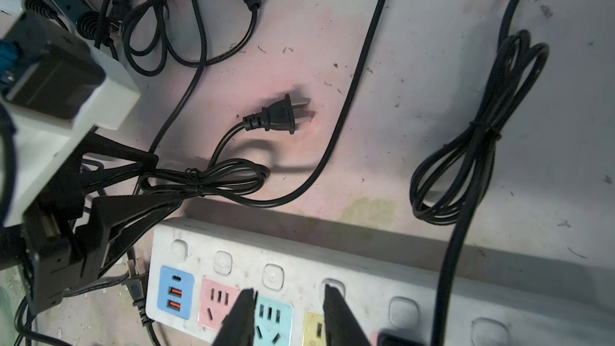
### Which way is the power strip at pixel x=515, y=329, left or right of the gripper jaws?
right

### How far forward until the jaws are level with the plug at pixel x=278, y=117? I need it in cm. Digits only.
12

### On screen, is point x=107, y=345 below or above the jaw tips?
Below.

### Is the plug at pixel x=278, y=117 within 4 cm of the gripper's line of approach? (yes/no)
Yes.

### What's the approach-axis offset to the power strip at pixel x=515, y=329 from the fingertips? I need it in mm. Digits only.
17

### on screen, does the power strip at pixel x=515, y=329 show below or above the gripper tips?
Below.

